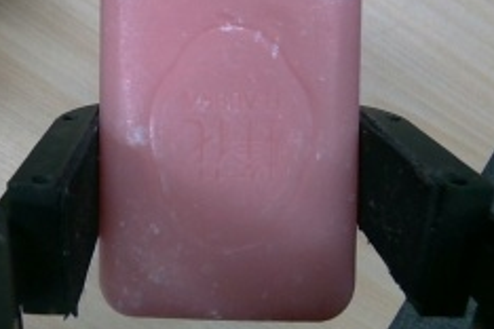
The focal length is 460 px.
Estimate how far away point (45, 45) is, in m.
0.19
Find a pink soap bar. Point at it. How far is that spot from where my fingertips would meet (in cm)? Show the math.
Where the fingertips would meet: at (221, 136), depth ≈ 11.2 cm
Pink soap bar: at (231, 100), depth ≈ 8.7 cm
Forward = object depth − fingertip depth = 8.7 − 11.2 = -2.5 cm
Right of the fingertips ≈ 0.0 cm
Down from the fingertips ≈ -0.8 cm
Distance = √(forward² + right² + down²) = √((-2.5)² + 0.0² + (-0.8)²) = 2.6 cm
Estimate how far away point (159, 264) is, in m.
0.09
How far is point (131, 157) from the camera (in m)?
0.09
